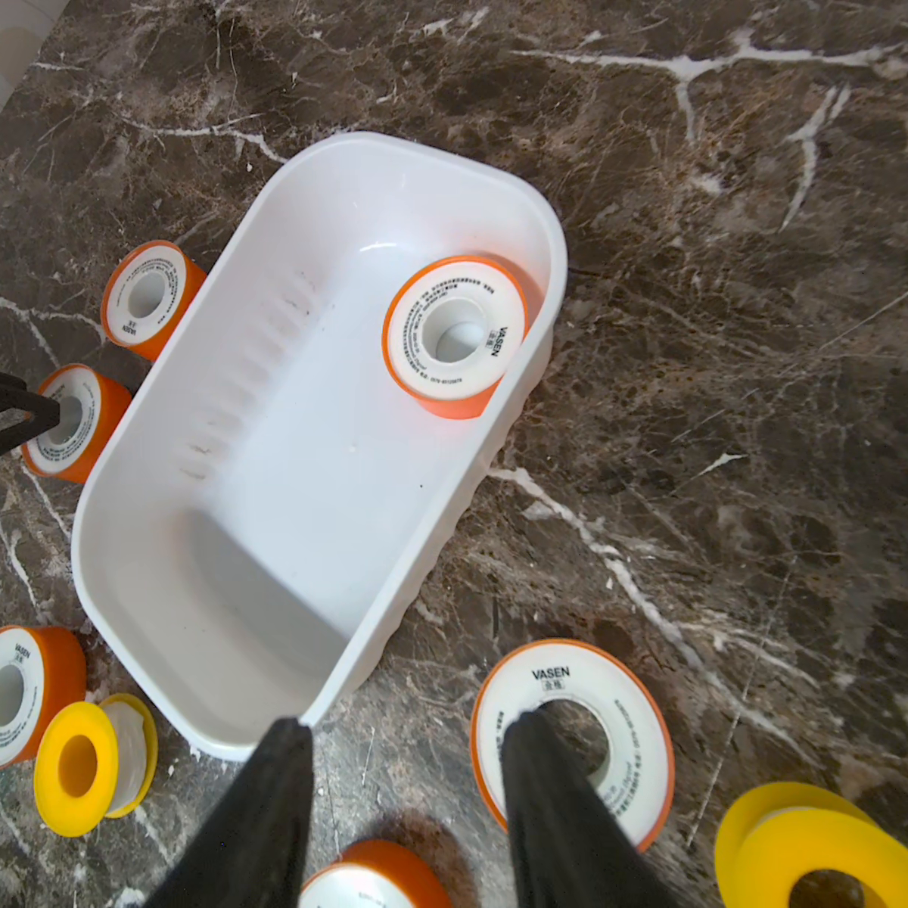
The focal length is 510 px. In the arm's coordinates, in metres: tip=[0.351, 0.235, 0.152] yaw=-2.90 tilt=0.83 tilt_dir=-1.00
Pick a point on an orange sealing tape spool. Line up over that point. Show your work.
Orange sealing tape spool: pixel (27, 667)
Where the gripper would land: (506, 681)
Gap right in the picture ≈ -0.274 m
Gap up in the picture ≈ -0.004 m
Picture right, in the arm's axes = (cos(yaw), sin(yaw)) = (cos(-2.90), sin(-2.90)) = (-0.971, -0.239)
Picture up, in the arm's axes = (-sin(yaw), cos(yaw)) = (0.239, -0.971)
Move = gap right × picture right + gap up × picture up = -0.274 × (-0.971, -0.239) + (-0.004) × (0.239, -0.971) = (0.265, 0.069) m
Goal = tip + move = (0.351, 0.235) + (0.265, 0.069) = (0.616, 0.304) m
Length of the move = √(0.265² + 0.069²) = 0.274 m
Lined up already (within 0.02 m)? 0.274 ≥ 0.02, so no
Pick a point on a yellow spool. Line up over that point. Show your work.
Yellow spool: pixel (78, 761)
Where the gripper would land: (506, 681)
Gap right in the picture ≈ -0.230 m
Gap up in the picture ≈ -0.046 m
Picture right, in the arm's axes = (cos(yaw), sin(yaw)) = (cos(-2.90), sin(-2.90)) = (-0.971, -0.239)
Picture up, in the arm's axes = (-sin(yaw), cos(yaw)) = (0.239, -0.971)
Move = gap right × picture right + gap up × picture up = -0.230 × (-0.971, -0.239) + (-0.046) × (0.239, -0.971) = (0.212, 0.100) m
Goal = tip + move = (0.351, 0.235) + (0.212, 0.100) = (0.563, 0.335) m
Length of the move = √(0.212² + 0.100²) = 0.234 m
Lined up already (within 0.02 m)? 0.234 ≥ 0.02, so no
